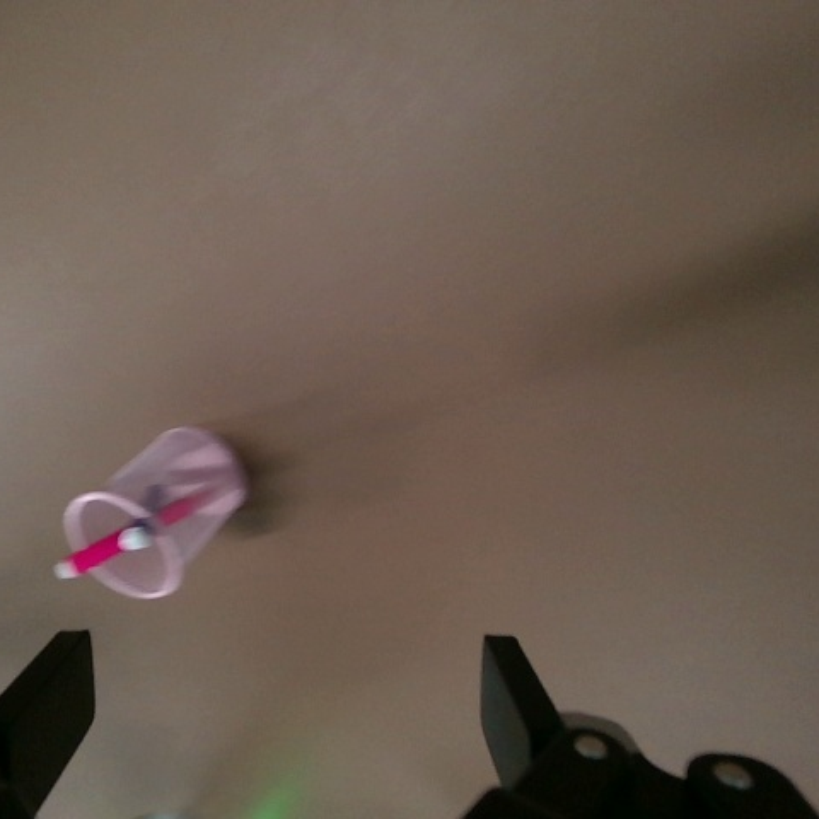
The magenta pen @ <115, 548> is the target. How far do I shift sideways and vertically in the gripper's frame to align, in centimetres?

left: 14.5 centimeters; down: 7.2 centimeters

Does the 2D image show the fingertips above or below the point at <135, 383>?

below

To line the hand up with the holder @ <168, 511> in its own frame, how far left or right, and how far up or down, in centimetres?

left: 10.5 centimeters; down: 4.3 centimeters

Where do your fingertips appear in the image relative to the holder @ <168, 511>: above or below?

below

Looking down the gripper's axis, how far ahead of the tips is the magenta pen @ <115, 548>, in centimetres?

roughly 30.0 centimeters

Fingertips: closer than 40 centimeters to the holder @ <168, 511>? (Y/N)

Y

